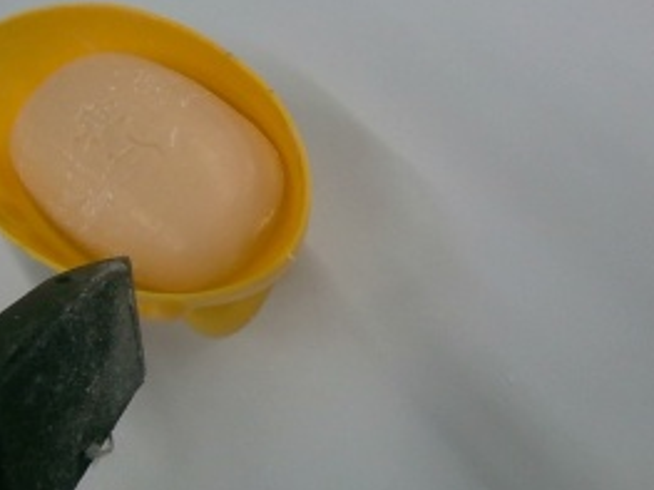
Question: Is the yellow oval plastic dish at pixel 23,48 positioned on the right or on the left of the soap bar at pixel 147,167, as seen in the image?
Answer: Left.

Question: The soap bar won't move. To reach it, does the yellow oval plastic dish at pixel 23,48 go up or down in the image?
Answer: Down.

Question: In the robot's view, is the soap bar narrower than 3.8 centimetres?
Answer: No.

